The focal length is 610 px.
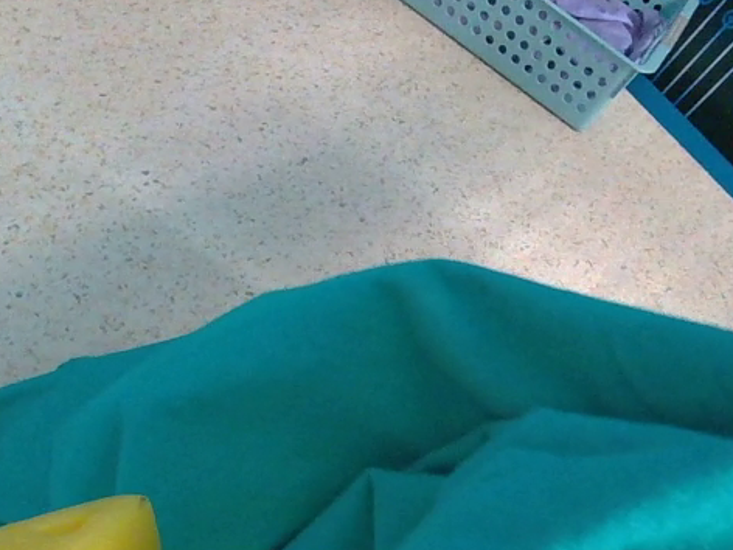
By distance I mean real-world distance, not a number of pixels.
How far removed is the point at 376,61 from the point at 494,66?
121 millimetres

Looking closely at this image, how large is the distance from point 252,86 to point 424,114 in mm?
142

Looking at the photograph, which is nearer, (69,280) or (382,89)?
(69,280)

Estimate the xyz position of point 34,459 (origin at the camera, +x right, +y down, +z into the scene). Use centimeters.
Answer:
(-13.9, 7.7, 25.1)

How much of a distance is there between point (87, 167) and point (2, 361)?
0.437 feet

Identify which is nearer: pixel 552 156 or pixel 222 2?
pixel 222 2

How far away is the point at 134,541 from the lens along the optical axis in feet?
0.279

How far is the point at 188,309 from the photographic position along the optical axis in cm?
34.6

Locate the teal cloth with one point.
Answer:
(505, 434)

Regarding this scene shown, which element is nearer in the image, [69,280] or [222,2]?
[69,280]

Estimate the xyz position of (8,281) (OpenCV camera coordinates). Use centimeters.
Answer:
(-18.9, 0.4, 32.2)

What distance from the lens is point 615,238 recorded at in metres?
0.503

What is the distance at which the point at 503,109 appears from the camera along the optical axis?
54.8cm

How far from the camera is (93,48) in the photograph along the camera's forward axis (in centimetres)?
42.9

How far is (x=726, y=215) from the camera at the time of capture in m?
0.576

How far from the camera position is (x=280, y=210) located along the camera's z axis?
1.331 ft

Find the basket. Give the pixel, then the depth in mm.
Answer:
(505, 22), 537 mm

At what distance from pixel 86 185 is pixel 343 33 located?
0.268 metres

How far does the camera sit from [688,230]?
1.781 ft
